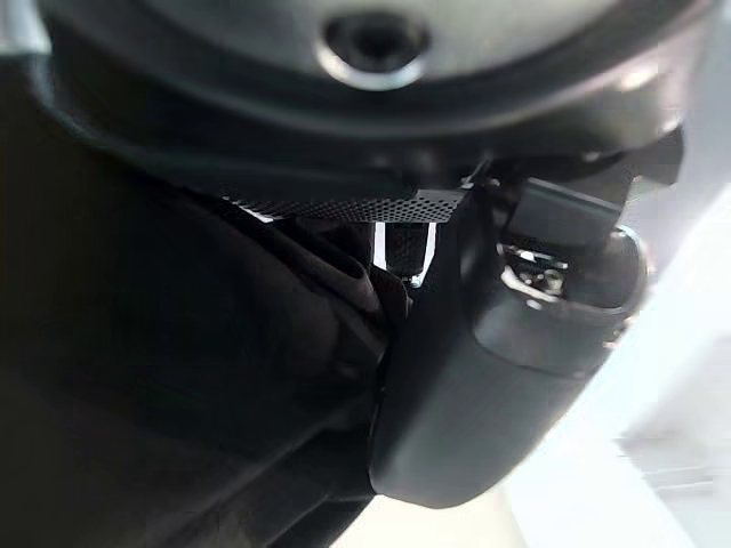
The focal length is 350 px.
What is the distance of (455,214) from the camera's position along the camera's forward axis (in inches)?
2.53

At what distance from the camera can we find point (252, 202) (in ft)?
0.243

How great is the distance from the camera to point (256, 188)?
64 mm

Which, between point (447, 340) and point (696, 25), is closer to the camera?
point (696, 25)

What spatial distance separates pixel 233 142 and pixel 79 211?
3.0cm

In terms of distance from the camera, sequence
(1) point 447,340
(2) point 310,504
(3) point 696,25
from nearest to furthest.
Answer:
(3) point 696,25
(1) point 447,340
(2) point 310,504

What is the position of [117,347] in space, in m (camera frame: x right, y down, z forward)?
(-0.048, 0.011, 0.063)

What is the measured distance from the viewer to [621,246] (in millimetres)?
60

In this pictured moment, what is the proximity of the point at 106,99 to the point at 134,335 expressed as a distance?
4.0cm

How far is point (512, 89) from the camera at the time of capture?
0.046 m

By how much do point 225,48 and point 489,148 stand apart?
0.038 meters

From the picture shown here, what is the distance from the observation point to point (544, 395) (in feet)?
0.200

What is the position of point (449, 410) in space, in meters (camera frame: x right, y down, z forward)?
(0.013, 0.024, 0.067)

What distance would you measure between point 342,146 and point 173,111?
25 mm

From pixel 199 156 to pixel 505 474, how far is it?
0.289ft

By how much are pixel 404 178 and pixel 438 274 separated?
0.019 meters

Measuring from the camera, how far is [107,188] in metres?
0.061

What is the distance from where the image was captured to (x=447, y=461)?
7.6 centimetres

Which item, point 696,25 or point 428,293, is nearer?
point 696,25

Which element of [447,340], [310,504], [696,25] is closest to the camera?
[696,25]

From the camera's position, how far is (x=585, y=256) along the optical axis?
60 mm

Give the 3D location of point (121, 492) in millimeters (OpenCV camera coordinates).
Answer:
(-46, 36, 61)
